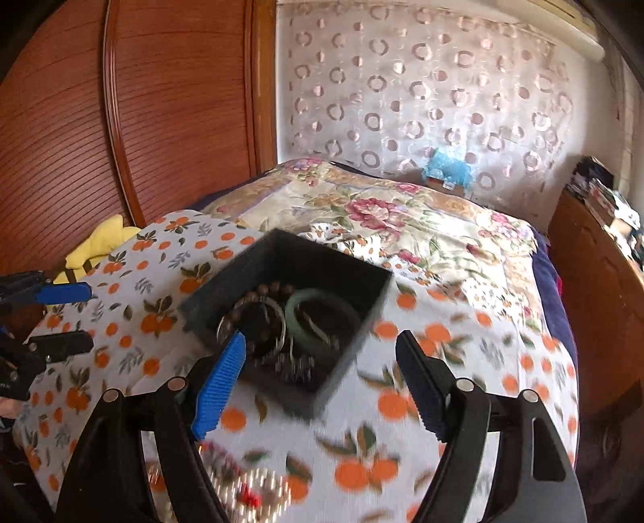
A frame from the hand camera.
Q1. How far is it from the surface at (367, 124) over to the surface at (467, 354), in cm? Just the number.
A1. 190.9

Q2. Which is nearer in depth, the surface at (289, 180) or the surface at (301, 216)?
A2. surface at (301, 216)

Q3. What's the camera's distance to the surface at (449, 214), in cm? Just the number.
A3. 100.1

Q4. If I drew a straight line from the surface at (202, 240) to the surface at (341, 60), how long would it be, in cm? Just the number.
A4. 191.3

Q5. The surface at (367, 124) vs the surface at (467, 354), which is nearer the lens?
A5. surface at (467, 354)

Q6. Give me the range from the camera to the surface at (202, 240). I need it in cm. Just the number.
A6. 33.0

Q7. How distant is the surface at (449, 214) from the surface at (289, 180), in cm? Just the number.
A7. 76.9

